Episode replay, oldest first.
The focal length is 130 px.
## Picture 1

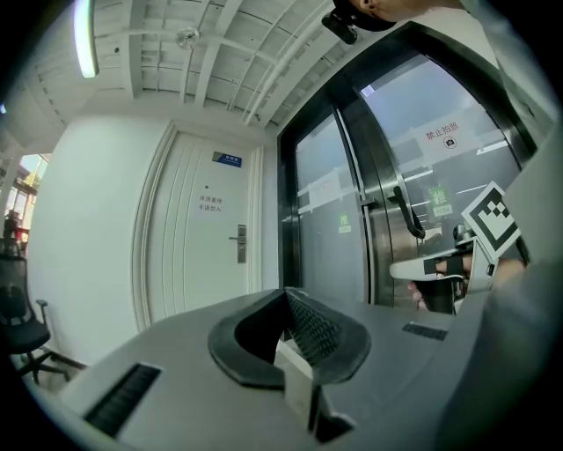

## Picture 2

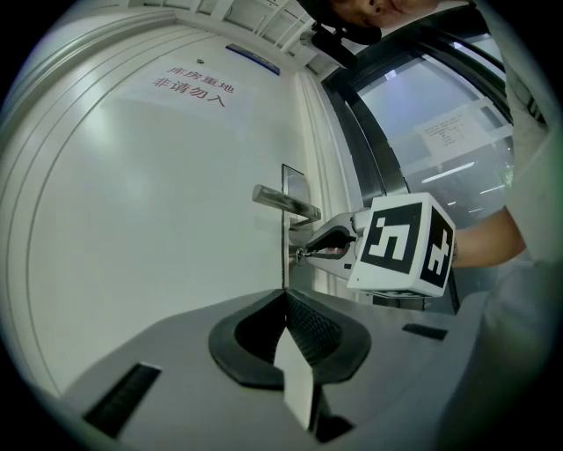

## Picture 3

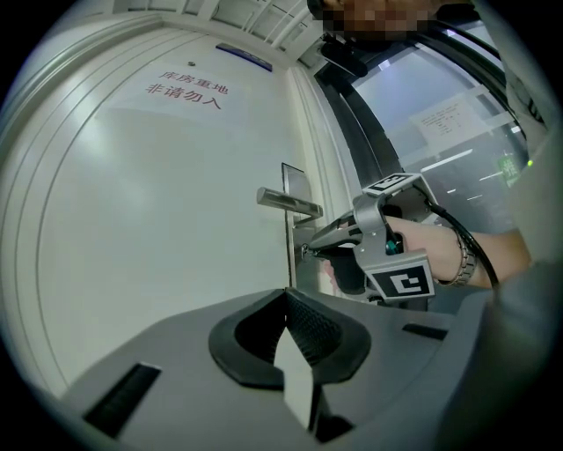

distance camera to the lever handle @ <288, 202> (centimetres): 18
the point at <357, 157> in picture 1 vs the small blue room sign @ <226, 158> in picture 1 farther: small blue room sign @ <226, 158> in picture 1
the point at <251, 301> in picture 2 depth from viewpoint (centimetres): 8
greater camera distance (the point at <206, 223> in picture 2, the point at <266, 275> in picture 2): point at <266, 275> in picture 2
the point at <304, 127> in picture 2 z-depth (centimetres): 39
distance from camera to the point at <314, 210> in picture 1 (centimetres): 109
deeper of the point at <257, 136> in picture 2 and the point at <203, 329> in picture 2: point at <257, 136> in picture 2
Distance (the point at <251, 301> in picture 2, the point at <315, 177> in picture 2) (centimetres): 31
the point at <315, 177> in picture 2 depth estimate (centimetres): 32
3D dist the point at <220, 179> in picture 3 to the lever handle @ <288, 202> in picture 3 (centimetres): 12
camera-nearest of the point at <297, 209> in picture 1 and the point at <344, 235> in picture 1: point at <344, 235> in picture 1
